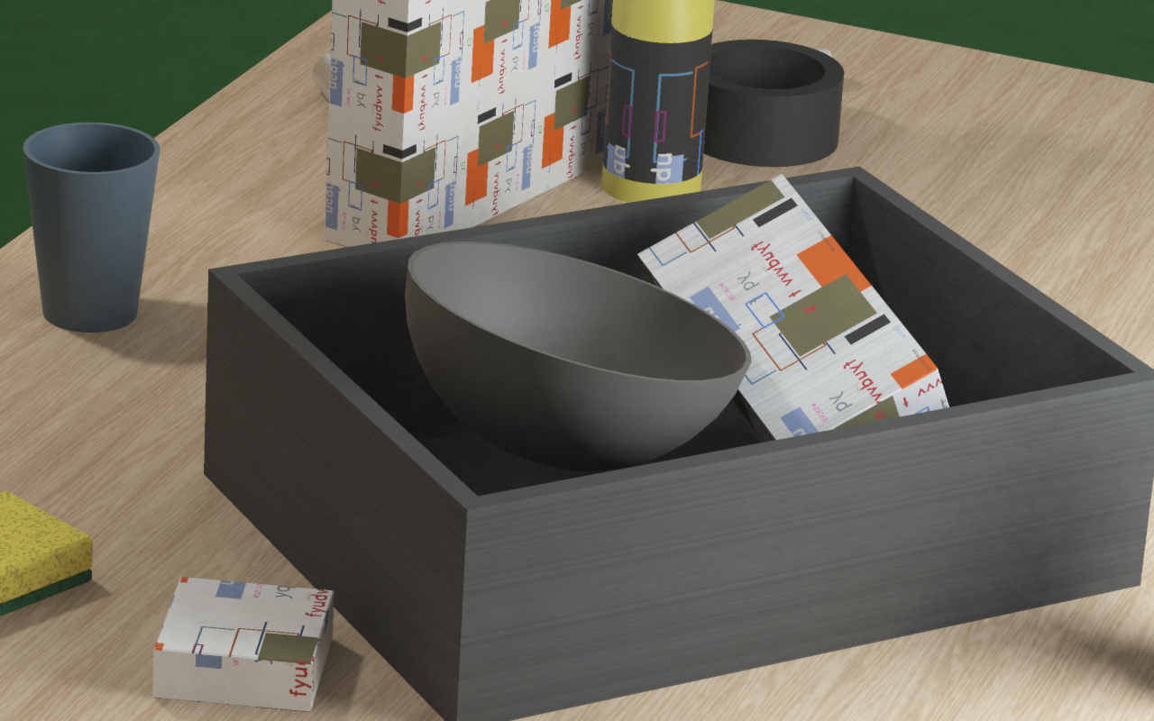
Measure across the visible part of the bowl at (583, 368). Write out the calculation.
Actual span ≈ 16.5 cm
Endpoints: (406, 313), (720, 411)
Apparent span = √((720 - 406)² + (411 - 313)²) = 329 px
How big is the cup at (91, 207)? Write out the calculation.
Actual span ≈ 12.1 cm
Endpoints: (91, 123), (91, 332)
Apparent span = 332 - 123 = 209 px
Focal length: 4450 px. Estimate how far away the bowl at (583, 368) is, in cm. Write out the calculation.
Distance from the camera = focal length × actual span / apparent span = 4450 × 16.5 / 329 = 223.2 cm
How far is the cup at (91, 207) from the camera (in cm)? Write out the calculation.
Distance from the camera = focal length × actual span / apparent span = 4450 × 12.1 / 209 = 257.6 cm
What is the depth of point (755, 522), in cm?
218.1
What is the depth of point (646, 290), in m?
2.344
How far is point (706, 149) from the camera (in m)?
2.830
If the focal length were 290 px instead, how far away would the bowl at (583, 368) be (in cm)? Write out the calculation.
Distance from the camera = focal length × actual span / apparent span = 290 × 16.5 / 329 = 14.5 cm
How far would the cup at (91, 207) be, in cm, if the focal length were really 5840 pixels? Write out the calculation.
Distance from the camera = focal length × actual span / apparent span = 5840 × 12.1 / 209 = 338.1 cm
